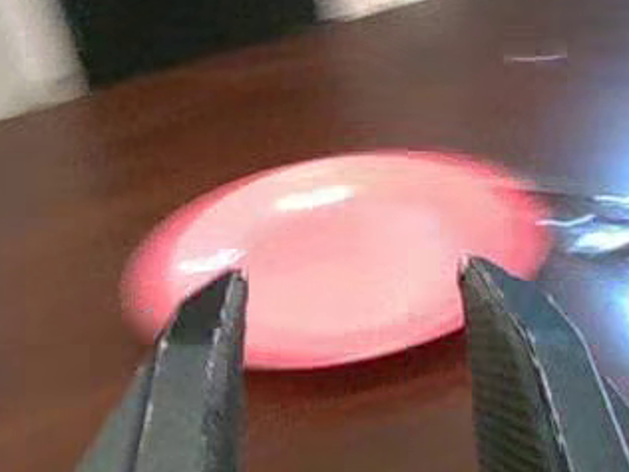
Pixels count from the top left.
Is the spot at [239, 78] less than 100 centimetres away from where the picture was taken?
Yes.
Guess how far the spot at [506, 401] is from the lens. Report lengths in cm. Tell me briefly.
The distance from the camera to the spot at [506, 401] is 8.6 centimetres.
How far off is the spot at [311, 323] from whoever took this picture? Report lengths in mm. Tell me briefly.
From the viewpoint of this photo, the spot at [311, 323] is 381 millimetres away.
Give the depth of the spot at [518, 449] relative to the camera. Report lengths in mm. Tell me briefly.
The distance between the lens and the spot at [518, 449] is 82 millimetres.
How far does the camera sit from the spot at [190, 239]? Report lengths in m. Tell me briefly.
The z-distance from the camera to the spot at [190, 239] is 0.460 metres.
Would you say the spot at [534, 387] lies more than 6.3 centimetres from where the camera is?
Yes.
